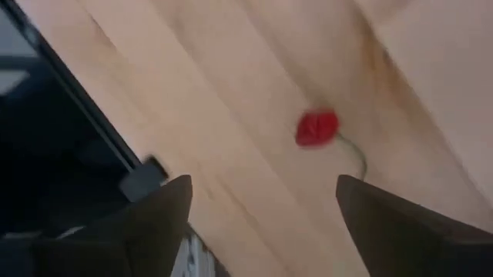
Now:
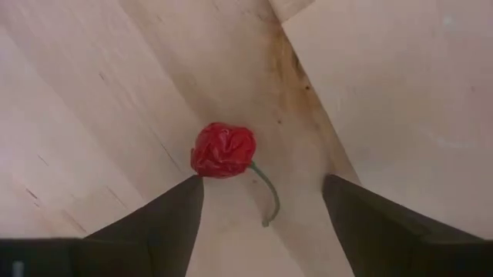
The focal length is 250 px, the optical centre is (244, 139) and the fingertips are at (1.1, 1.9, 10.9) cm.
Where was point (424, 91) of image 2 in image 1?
out of view
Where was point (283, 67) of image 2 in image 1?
[375, 62]
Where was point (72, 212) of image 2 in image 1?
[223, 177]
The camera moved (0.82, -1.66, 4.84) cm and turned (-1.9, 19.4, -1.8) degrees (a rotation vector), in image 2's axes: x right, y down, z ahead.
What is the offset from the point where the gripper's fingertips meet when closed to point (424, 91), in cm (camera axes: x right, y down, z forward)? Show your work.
Same point in image 1: out of view, so can't triangulate
Depth by eye ≈ 9.0 cm
Right of the camera = (x - centre x) × depth / focal length = (424 - 244) × 9.0 / 250 = 6.5 cm
Down from the camera = (y - centre y) × depth / focal length = (91 - 139) × 9.0 / 250 = -1.7 cm
Offset = (right, down, depth) - fingertips = (6.5, -1.7, 9.0) - (1.1, 1.9, 10.9) = (5.4, -3.6, -1.9) cm
Would closing now pinch that exact spot? no
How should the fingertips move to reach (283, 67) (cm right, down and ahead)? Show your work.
Same point in image 1: (375, 62)
Lens distortion: small
Without the rotation = (375, 62) rotated by (1.9, -19.4, 1.8) degrees = (283, 64)
Parallax in y = 64 - 67 = -3 px, too small to triangulate
Depth by eye ≈ 9.0 cm
Right of the camera = (x - centre x) × depth / focal length = (283 - 244) × 9.0 / 250 = 1.4 cm
Down from the camera = (y - centre y) × depth / focal length = (67 - 139) × 9.0 / 250 = -2.6 cm
Offset = (right, down, depth) - fingertips = (1.4, -2.6, 9.0) - (1.1, 1.9, 10.9) = (0.3, -4.5, -1.9) cm
Would closing now pinch that exact spot? no
